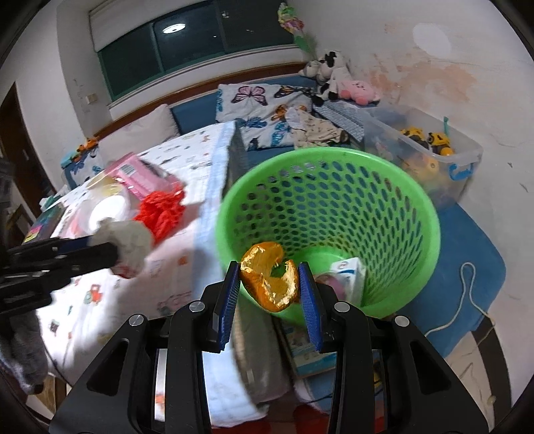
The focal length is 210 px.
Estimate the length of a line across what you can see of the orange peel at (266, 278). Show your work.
Real span ≈ 3.1 cm
Opposite edges: (247, 291), (293, 262)
Apparent span = √((293 − 247)² + (291 − 262)²) = 54 px
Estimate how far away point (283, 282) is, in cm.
10.7
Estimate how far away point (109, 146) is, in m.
1.020
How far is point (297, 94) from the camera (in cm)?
110.0
